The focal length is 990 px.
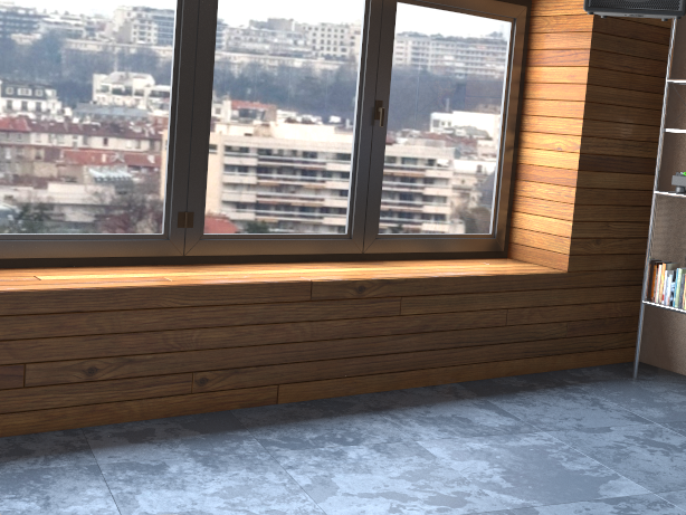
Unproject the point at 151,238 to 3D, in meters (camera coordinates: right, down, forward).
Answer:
(-0.82, -0.08, 4.32)

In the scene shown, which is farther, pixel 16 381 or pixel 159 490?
pixel 16 381

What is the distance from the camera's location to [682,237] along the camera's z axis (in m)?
5.19

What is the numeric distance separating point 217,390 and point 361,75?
5.56 ft

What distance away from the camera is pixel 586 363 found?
532 cm

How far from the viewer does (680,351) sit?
5.32 meters

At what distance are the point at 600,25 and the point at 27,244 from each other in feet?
9.75

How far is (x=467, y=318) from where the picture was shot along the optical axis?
479 cm

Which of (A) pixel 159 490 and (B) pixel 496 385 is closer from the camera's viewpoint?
(A) pixel 159 490

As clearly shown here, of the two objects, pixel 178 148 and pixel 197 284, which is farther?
pixel 178 148

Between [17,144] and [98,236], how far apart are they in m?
0.50

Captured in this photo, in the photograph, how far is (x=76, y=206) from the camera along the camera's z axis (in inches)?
163

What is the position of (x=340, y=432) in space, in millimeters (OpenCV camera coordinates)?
(-9, 691, 3932)

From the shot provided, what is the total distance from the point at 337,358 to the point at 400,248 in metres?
0.89

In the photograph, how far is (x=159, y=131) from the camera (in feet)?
14.0

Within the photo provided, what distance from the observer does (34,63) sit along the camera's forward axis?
394cm

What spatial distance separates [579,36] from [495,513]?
2.78 meters

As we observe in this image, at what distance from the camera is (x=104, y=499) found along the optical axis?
313cm

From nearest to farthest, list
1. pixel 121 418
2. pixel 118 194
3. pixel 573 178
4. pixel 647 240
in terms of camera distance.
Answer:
pixel 121 418 < pixel 118 194 < pixel 573 178 < pixel 647 240

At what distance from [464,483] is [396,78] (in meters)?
2.22

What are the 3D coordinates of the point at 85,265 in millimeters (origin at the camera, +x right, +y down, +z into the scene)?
(-1062, 31, 4179)

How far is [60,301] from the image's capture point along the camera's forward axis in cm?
367

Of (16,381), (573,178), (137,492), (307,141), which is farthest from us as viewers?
(573,178)
